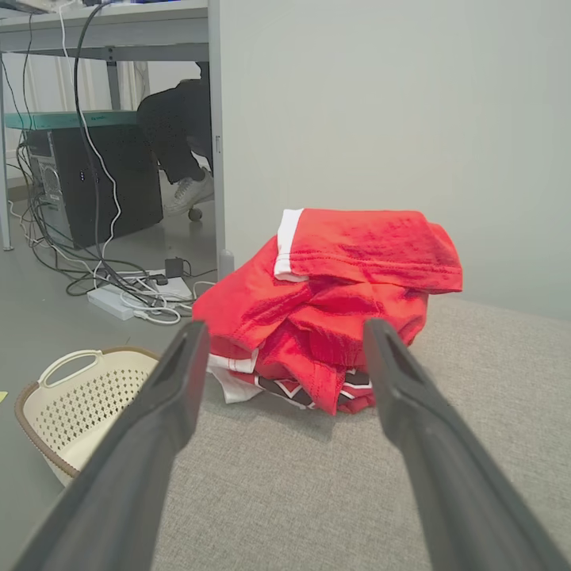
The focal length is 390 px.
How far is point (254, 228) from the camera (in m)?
0.923
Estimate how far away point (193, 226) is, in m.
1.939
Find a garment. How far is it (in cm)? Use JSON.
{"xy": [334, 300], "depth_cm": 28.8}
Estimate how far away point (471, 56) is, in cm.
62.7
